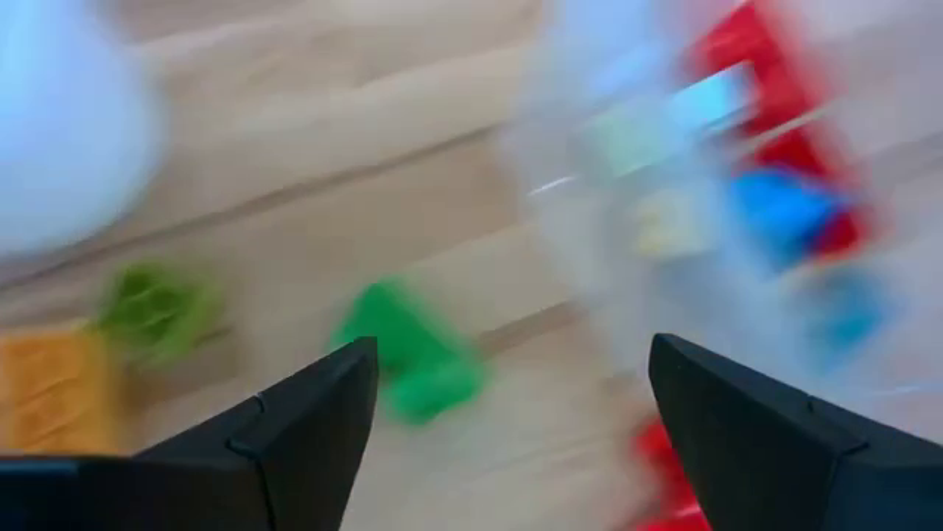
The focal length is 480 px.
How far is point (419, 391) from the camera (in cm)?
19.7
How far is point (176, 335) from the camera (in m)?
0.18
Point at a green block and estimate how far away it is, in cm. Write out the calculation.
Location: (430, 366)
Opposite edges: (355, 300), (457, 403)
Span in the image = √((457 − 355)² + (403 − 300)²) = 145 px
Real span ≈ 5.9 cm
Distance from the camera = focal length × real span / span in the image = 480 × 5.9 / 145 = 19.5 cm
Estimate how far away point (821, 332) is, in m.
0.26
